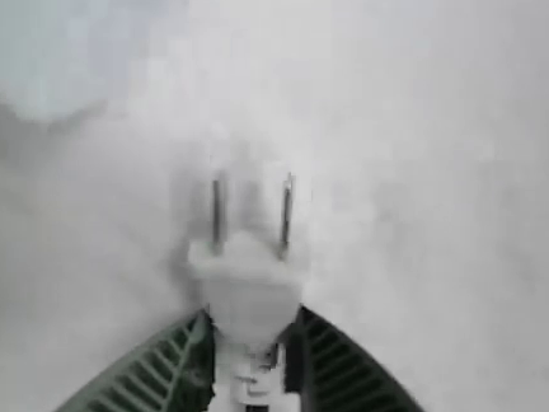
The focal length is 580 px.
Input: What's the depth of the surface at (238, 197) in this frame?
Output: approx. 111 millimetres
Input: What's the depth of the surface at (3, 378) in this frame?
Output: approx. 122 millimetres
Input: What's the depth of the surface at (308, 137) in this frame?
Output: approx. 106 millimetres
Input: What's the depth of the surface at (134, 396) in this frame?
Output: approx. 96 millimetres
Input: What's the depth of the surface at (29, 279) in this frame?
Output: approx. 113 millimetres
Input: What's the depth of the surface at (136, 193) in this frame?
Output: approx. 108 millimetres
